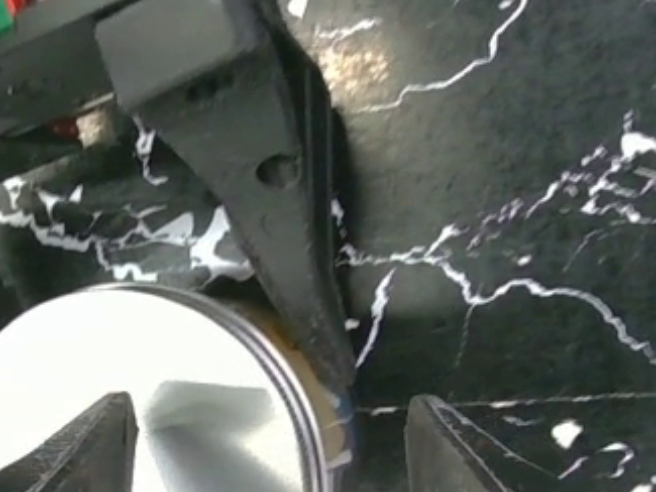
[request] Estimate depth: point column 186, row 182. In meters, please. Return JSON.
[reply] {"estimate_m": 0.23}
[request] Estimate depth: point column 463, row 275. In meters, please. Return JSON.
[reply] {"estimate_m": 0.21}
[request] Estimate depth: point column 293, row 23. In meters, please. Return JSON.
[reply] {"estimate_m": 0.23}
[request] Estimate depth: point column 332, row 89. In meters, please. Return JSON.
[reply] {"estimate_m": 0.22}
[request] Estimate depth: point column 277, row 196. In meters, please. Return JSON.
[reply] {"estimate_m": 0.15}
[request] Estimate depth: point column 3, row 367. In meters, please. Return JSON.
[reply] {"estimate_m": 0.16}
